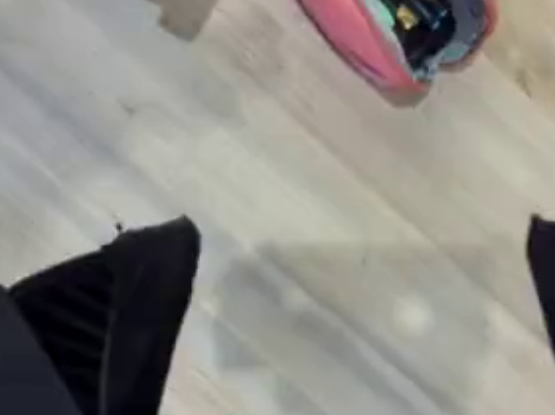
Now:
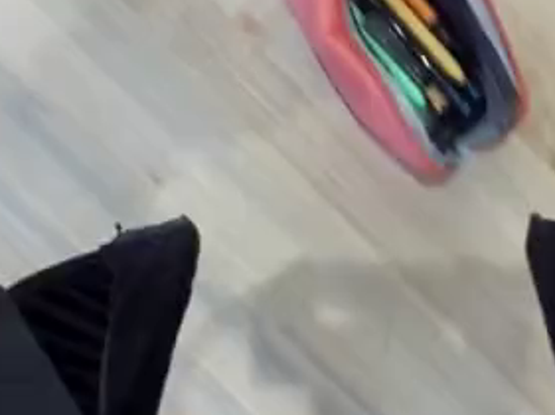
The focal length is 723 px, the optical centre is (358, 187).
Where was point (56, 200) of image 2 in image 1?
[26, 134]
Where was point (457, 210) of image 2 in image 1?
[429, 129]
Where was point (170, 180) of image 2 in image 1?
[144, 110]
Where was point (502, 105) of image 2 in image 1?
[471, 24]
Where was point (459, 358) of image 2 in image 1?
[437, 273]
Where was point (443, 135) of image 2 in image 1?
[413, 55]
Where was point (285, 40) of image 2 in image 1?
out of view
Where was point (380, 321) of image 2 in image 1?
[359, 240]
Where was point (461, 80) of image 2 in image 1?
out of view
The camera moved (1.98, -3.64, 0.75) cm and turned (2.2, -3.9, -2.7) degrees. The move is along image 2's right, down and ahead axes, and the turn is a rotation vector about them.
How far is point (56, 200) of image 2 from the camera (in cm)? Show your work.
Same point in image 1: (26, 134)
Lens distortion: small
Corrected for the turn = (26, 134) rotated by (-2.2, 3.9, 2.7) degrees = (87, 149)
Parallax in y = 149 - 200 = -51 px
Pixels from centre = 149 - 187 = -38 px
Depth = (focal length · move down - pixels from centre · move ahead) / parallax = (723 · (-3.64) - (-38) · 0.75) / (-51) = (-2631.72 - (-28.5)) / (-51) = -2603.22 / (-51) = 51.0 cm
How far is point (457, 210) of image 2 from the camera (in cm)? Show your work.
Same point in image 1: (429, 129)
Lens distortion: small
Corrected for the turn = (429, 129) rotated by (-2.2, 3.9, 2.7) degrees = (481, 161)
Parallax in y = 161 - 210 = -49 px
Pixels from centre = 161 - 187 = -26 px
Depth = (focal length · move down - pixels from centre · move ahead) / parallax = (723 · (-3.64) - (-26) · 0.75) / (-49) = (-2631.72 - (-19.5)) / (-49) = -2612.22 / (-49) = 53.3 cm
